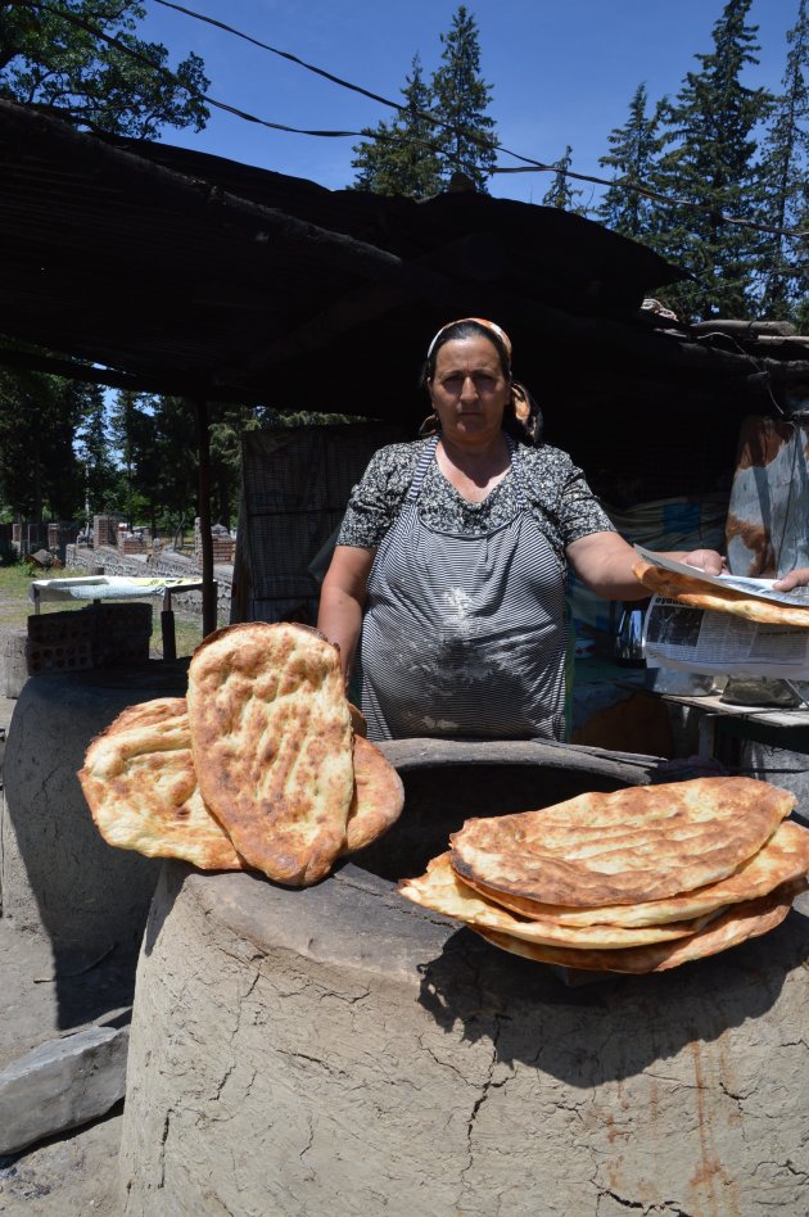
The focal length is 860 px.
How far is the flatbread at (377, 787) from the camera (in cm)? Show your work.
Edge pixels: (361, 736), (350, 854)
True span ≈ 21.0 cm
Span in the image = √((361 - 350)² + (854 - 736)²) = 119 px
Distance from the camera = focal length · true span / span in the image = 860 · 21.0 / 119 = 151.8 cm
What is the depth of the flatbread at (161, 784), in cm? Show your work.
Edge pixels: (149, 701), (209, 871)
True span ≈ 31.2 cm
Span in the image = √((209 - 149)² + (871 - 701)²) = 180 px
Distance from the camera = focal length · true span / span in the image = 860 · 31.2 / 180 = 149.1 cm
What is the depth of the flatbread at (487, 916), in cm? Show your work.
Edge pixels: (406, 881), (674, 939)
True span ≈ 33.4 cm
Span in the image = √((674 - 406)² + (939 - 881)²) = 274 px
Distance from the camera = focal length · true span / span in the image = 860 · 33.4 / 274 = 104.8 cm
